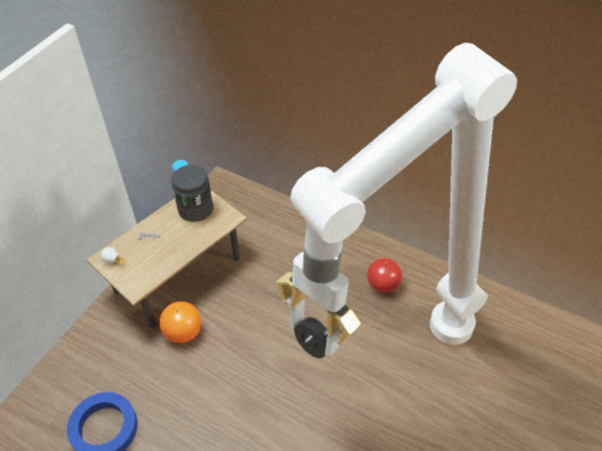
the jar at (192,193) how wide
a. 0.04 metres
b. 0.02 metres
c. 0.07 metres
d. 0.01 metres
Answer: c.
If you measured the jar at (192,193) with a tape, what would you get along its longest side?
a. 0.04 metres
b. 0.06 metres
c. 0.11 metres
d. 0.02 metres
Answer: c.
Can you tell how far the roll of tape at (311,336) is from the camera?
a. 4.57 metres
b. 2.11 metres
c. 0.97 metres
d. 9.91 metres
Answer: c.
how far is the roll of tape at (311,336) from the bulb at (111,256) in real life
a. 0.44 metres
b. 0.88 metres
Answer: a.
